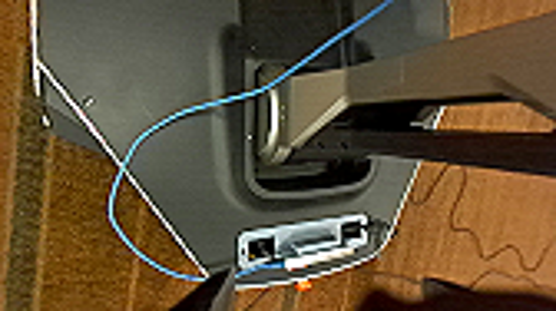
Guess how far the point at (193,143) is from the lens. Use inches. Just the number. 15.0
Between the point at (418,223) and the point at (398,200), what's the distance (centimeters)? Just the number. 61.1
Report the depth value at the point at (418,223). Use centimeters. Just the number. 104.7
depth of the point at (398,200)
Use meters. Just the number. 0.527
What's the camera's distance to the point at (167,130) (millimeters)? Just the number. 369
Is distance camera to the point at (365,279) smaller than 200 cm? yes
